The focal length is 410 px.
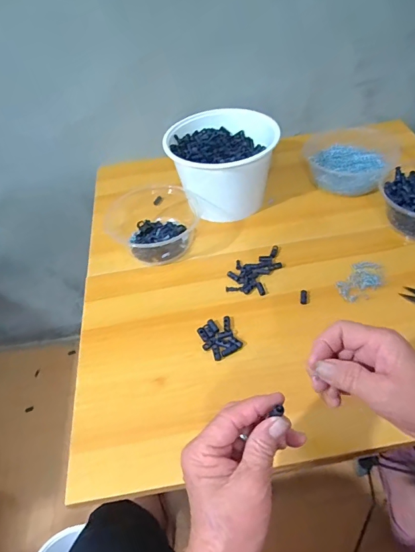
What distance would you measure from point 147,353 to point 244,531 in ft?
0.789

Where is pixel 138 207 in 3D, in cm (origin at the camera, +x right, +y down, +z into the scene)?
(-11.0, -11.0, 65.2)

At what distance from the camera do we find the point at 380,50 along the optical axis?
2.128 ft

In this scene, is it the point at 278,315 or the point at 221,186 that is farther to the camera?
the point at 221,186

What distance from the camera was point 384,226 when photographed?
566mm

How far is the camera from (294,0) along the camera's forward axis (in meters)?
0.604

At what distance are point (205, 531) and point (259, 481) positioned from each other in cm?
4.6

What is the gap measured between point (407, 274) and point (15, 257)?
2.505ft

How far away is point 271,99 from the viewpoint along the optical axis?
2.283ft

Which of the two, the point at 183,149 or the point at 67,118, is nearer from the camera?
the point at 183,149

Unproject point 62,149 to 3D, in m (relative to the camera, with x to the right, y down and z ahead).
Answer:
(-0.266, -0.233, 0.743)

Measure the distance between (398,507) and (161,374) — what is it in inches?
20.39

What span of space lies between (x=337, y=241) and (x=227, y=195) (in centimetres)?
16.3

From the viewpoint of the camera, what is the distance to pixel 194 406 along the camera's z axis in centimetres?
42.5

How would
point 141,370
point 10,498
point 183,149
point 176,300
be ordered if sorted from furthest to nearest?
point 10,498 → point 183,149 → point 176,300 → point 141,370

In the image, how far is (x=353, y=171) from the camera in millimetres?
613

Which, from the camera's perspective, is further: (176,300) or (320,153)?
(320,153)

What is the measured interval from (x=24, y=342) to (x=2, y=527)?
410 mm

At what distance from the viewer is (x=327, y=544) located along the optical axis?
2.278ft

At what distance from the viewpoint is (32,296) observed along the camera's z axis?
94.6 centimetres

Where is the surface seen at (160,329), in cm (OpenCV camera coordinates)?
(-5.7, 6.4, 48.4)

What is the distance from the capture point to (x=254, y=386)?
0.427 m

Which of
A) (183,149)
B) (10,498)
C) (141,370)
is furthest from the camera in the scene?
(10,498)
